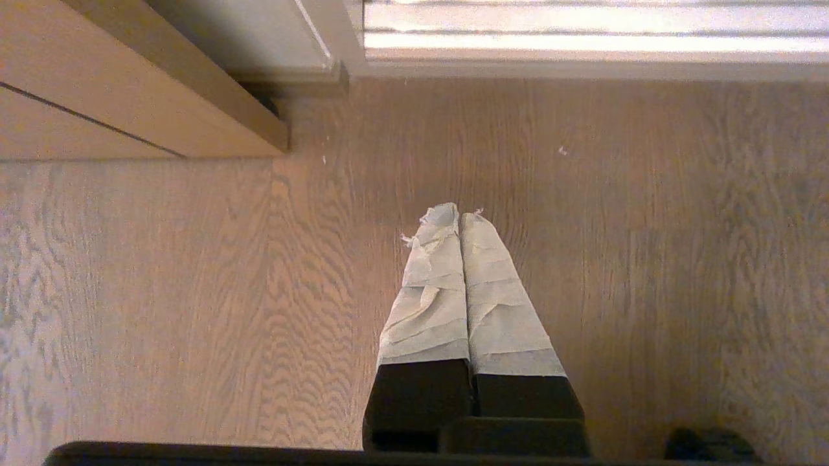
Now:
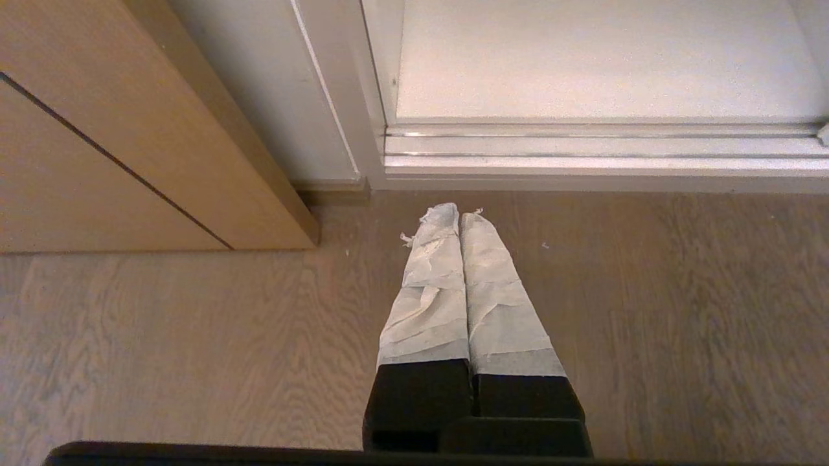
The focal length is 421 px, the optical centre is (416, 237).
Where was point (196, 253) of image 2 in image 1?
[143, 161]
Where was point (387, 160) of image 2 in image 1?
[368, 39]
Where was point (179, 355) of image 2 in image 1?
[143, 280]
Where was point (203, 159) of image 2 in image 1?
[92, 65]
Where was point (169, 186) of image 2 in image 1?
[63, 97]
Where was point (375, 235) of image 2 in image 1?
[358, 137]
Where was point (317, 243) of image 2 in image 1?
[287, 149]
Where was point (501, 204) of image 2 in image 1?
[513, 96]
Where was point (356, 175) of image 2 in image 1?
[328, 60]
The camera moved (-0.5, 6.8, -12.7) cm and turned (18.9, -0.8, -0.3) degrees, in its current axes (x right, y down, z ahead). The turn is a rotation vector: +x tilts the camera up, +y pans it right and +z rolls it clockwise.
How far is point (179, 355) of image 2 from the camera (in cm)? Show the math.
In image 1: (143, 280)
Lens distortion: small
Corrected for the turn = (143, 280) rotated by (-18.9, 0.8, 0.3) degrees = (126, 428)
Parallax in y = 428 − 355 = 73 px
Pixels from centre = 428 − 237 = 191 px
Depth = (focal length × move down − pixels from centre × move ahead) / parallax = (421 × 6.8 − 191 × (-12.7)) / 73 = (2862.8 − (-2425.7)) / 73 = 5288.5 / 73 = 72.4 cm
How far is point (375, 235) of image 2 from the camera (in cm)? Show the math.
In image 1: (358, 137)
Lens distortion: small
Corrected for the turn = (358, 137) rotated by (-18.9, 0.8, 0.3) degrees = (365, 278)
Parallax in y = 278 − 235 = 43 px
Pixels from centre = 278 − 237 = 41 px
Depth = (focal length × move down − pixels from centre × move ahead) / parallax = (421 × 6.8 − 41 × (-12.7)) / 43 = (2862.8 − (-520.7)) / 43 = 3383.5 / 43 = 78.7 cm
